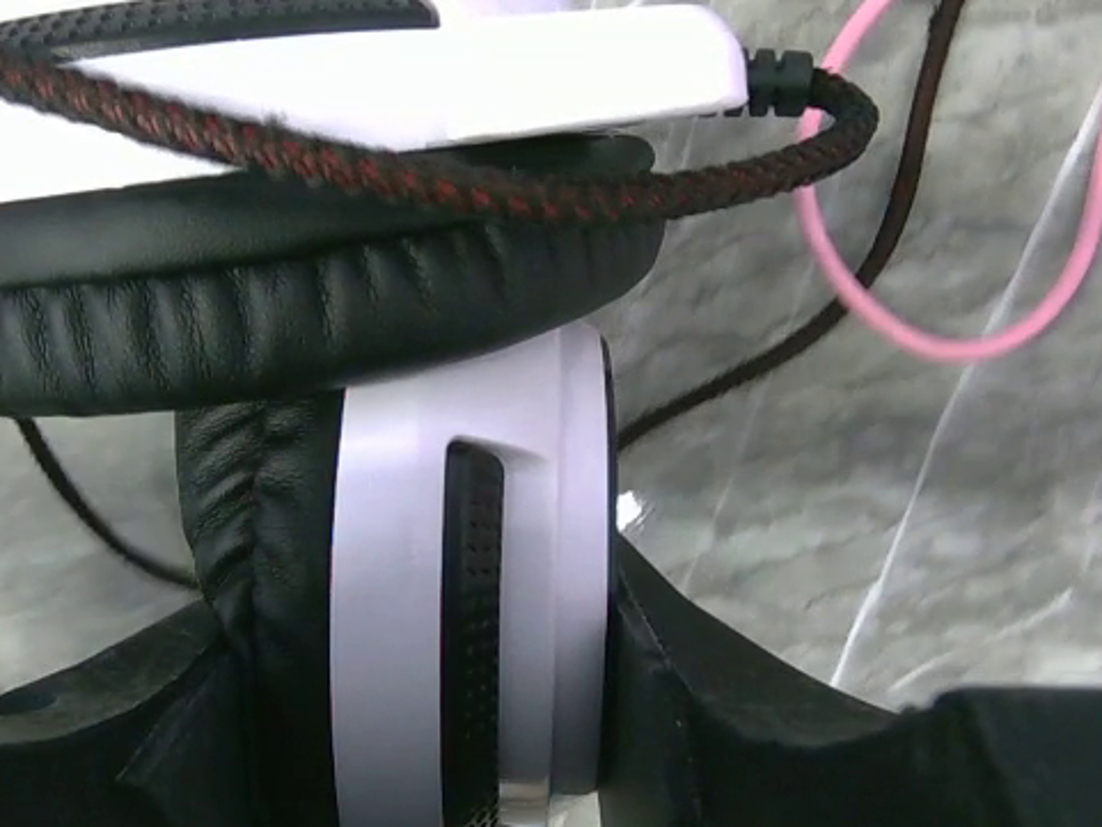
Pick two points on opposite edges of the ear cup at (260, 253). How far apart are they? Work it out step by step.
True size ≈ 2.0 cm
Opposite edges: (251, 177), (279, 395)
Size in pixels = sqrt((279 - 251)^2 + (395 - 177)^2) = 220 px
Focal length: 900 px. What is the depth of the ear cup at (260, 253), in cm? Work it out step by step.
Distance = focal length * true size / size in pixels = 900 * 2.0 / 220 = 8.2 cm
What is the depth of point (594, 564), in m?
0.105
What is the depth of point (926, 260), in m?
0.194
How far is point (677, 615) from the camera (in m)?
0.101
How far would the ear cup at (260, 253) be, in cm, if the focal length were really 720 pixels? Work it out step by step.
Distance = focal length * true size / size in pixels = 720 * 2.0 / 220 = 6.5 cm
